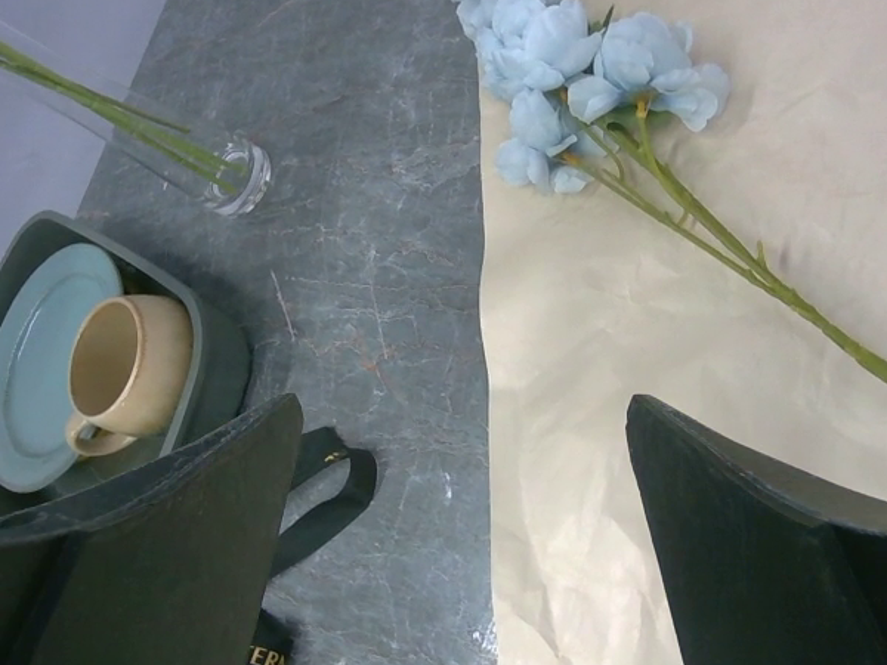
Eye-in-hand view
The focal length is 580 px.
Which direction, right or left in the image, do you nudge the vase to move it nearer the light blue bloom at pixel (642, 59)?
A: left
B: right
B

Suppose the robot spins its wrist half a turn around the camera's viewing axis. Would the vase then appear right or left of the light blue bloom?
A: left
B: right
B

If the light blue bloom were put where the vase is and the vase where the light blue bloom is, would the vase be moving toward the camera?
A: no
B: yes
B

